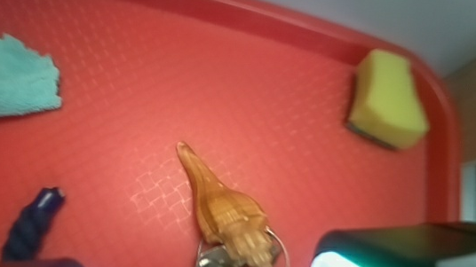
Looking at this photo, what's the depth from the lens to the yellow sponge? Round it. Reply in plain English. Close to 0.18 metres.
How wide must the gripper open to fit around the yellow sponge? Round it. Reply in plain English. Just about 0.04 metres.
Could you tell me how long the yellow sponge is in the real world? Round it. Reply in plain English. 0.06 metres.
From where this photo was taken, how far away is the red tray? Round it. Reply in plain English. Roughly 0.19 metres.
